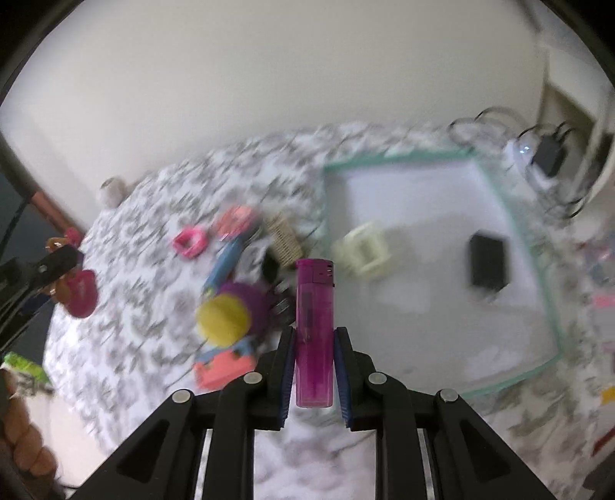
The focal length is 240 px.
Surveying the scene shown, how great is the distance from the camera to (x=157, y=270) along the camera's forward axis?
0.328 m

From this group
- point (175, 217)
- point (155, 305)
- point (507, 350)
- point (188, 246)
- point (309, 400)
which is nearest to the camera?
point (309, 400)

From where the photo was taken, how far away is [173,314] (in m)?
0.277

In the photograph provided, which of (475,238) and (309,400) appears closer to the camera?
(309,400)

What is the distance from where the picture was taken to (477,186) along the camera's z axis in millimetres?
255

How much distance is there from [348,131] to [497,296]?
36.5 centimetres

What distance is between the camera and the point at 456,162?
0.269 meters

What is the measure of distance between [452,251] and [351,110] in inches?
14.51

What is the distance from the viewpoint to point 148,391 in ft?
0.747

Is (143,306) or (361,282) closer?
(361,282)

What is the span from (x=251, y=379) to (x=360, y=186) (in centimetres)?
28.2

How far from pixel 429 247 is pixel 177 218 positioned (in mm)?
410

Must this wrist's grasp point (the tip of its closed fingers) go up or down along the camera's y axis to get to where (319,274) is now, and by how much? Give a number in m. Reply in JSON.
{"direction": "up", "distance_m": 0.035}

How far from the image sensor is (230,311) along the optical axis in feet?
0.618

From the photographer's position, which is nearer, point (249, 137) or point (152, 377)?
point (152, 377)

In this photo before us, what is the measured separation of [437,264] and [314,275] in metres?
0.162

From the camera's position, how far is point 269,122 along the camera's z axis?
449 millimetres

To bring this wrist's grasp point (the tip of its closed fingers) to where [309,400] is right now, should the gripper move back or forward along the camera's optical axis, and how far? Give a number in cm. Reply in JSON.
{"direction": "back", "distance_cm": 2.0}

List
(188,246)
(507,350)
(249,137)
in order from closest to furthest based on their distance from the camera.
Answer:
(507,350) < (188,246) < (249,137)

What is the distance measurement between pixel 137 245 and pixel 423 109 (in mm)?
655

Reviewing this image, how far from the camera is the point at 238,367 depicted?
0.664 feet

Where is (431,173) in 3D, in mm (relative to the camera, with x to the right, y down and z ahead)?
(169, -138, 282)

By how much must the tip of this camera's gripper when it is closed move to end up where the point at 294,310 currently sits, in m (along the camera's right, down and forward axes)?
(-0.017, -0.001, 0.083)

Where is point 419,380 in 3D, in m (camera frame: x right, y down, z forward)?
(0.094, 0.095, 0.175)

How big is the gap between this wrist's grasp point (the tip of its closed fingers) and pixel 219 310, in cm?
9.5

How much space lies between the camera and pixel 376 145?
0.340 m

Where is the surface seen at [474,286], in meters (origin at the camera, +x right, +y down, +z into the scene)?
(0.162, 0.015, 0.196)
